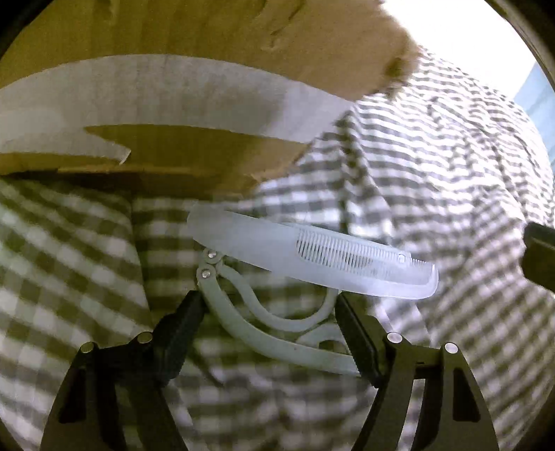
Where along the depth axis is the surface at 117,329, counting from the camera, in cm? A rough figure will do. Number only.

6

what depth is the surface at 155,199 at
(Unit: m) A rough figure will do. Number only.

0.11

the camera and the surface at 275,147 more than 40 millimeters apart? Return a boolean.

True

